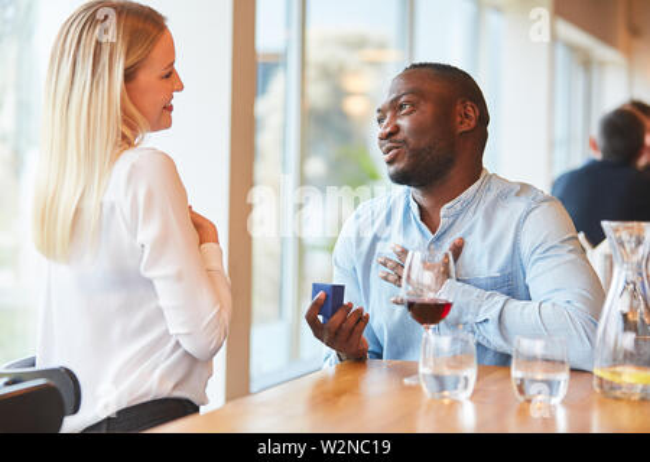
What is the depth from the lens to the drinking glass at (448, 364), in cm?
136.9
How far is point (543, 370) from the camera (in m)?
1.34
